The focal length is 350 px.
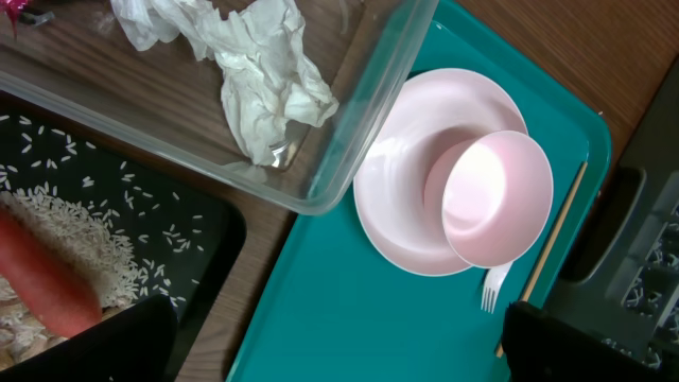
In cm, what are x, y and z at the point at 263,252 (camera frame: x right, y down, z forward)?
(-6.5, 5.0, 29.0)

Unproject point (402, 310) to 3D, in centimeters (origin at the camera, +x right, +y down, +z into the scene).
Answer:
(6.1, 11.8, 34.2)

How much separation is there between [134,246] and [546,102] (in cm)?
40.5

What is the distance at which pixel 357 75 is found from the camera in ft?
0.950

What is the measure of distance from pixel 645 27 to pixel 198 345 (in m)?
0.572

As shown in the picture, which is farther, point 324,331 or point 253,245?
point 324,331

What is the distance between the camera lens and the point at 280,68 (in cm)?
25.5

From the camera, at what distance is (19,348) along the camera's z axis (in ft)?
0.756

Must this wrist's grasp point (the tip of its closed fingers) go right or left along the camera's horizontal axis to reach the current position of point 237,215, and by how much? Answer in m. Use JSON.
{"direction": "left", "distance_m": 0.082}

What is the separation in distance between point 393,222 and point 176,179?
0.606ft

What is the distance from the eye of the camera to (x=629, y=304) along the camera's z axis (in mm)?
346

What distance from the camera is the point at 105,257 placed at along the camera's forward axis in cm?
24.6

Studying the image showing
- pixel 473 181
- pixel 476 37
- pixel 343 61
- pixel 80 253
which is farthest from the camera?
pixel 473 181

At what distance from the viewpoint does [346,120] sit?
24.0 cm

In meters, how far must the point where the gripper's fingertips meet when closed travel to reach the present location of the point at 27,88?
0.165

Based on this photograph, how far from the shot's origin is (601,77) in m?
0.381

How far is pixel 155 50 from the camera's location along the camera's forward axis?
24.0 centimetres

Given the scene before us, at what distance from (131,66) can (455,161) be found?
26.1 centimetres

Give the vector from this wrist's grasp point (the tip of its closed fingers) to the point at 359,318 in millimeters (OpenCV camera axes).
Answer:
(18, 87, 233)

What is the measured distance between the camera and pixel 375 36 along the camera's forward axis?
0.952 ft

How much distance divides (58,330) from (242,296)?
12.2 centimetres

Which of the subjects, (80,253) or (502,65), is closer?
(80,253)

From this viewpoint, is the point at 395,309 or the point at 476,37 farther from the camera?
the point at 395,309

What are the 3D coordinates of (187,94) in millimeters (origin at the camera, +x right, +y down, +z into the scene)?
(-113, -71, 251)

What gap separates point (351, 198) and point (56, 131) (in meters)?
0.219

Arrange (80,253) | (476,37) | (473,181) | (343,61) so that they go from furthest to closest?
(473,181) > (476,37) > (343,61) > (80,253)

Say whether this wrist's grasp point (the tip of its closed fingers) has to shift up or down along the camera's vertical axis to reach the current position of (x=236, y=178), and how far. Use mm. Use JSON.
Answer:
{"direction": "up", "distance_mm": 41}
